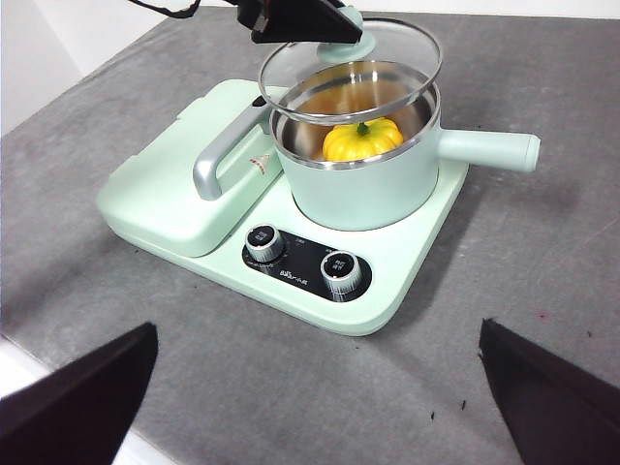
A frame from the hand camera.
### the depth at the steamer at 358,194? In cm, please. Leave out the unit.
38

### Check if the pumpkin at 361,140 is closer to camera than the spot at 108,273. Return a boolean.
true

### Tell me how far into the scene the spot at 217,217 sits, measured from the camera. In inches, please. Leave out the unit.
17

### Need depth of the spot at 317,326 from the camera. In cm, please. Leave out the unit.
39

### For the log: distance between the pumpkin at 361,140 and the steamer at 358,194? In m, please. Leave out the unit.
0.08

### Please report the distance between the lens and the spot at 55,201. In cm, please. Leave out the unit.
64

